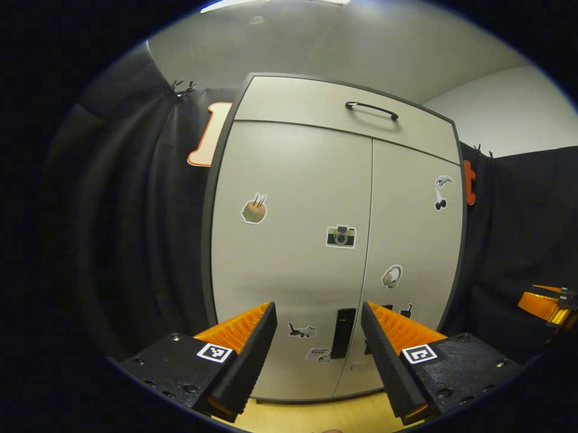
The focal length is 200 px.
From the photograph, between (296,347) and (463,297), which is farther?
(463,297)

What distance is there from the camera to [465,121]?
1185 mm

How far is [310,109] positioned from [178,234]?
23.13 inches

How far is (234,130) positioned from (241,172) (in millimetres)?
90

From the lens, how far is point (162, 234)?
575 millimetres

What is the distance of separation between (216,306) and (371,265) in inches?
10.67

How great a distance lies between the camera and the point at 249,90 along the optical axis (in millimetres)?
299

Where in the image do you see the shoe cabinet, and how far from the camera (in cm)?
(333, 240), 28.9 cm

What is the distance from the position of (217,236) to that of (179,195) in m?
0.438

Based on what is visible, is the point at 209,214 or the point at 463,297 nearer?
the point at 209,214

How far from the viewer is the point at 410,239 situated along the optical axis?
0.296 meters

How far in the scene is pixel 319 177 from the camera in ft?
0.970

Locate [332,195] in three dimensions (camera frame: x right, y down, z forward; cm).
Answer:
(6.8, -3.7, 29.4)

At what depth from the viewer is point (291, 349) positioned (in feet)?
0.903

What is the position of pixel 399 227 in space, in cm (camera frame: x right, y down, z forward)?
(19.2, 2.1, 29.6)

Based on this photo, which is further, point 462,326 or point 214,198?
point 462,326

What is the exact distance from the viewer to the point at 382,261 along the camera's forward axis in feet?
0.951

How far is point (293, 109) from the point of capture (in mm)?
301
